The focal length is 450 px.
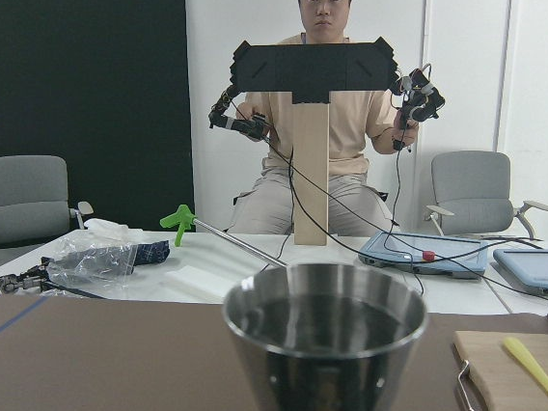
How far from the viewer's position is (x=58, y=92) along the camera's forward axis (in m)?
2.44

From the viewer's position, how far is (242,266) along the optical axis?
112.1cm

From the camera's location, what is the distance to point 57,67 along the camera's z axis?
2411mm

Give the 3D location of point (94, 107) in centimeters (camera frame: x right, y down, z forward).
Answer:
(-97.5, -53.1, 245.5)

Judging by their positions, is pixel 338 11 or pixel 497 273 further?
pixel 338 11

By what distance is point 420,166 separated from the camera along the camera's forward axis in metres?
2.51

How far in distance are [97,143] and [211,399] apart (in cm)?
228.1

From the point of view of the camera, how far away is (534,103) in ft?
7.78

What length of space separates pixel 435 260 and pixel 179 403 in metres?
0.75

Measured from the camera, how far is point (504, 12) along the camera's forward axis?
2281 millimetres

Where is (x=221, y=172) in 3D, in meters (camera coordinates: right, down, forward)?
(-0.302, -0.192, 2.588)

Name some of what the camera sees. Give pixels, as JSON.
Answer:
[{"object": "metal cup", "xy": [326, 360]}]

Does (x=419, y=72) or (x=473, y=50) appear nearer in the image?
(x=419, y=72)

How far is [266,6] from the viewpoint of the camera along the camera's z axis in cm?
237.6

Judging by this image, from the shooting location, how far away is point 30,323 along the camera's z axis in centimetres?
64.2

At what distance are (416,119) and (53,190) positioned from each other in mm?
1952

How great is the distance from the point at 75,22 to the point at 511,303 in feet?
7.87

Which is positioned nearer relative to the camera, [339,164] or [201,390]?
[201,390]
